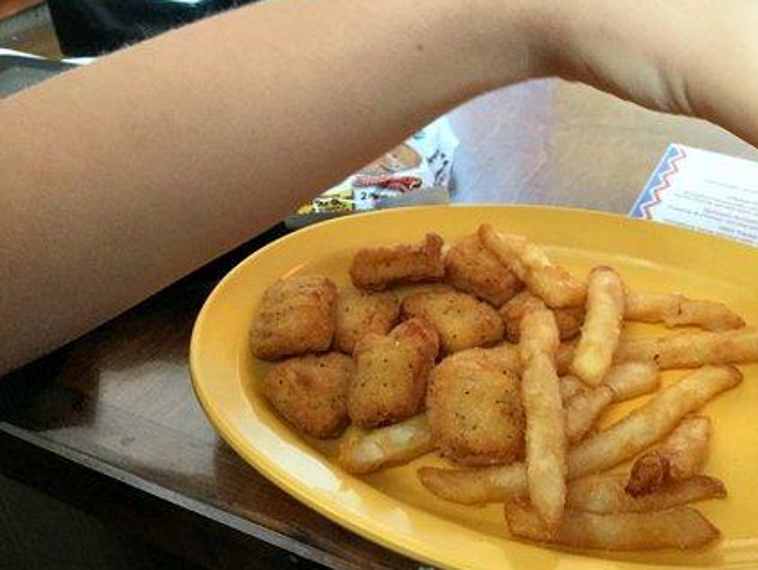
Am I right that the breaded chicken nugget seen at (x=475, y=410) is wider than 0.6 in? -> yes
Can you estimate how long the golden french fry seen at (x=595, y=445) is? A rough figure will do. -> 4 in
Confirm or deny: the golden french fry seen at (x=595, y=445) is wider than 0.9 in. -> no
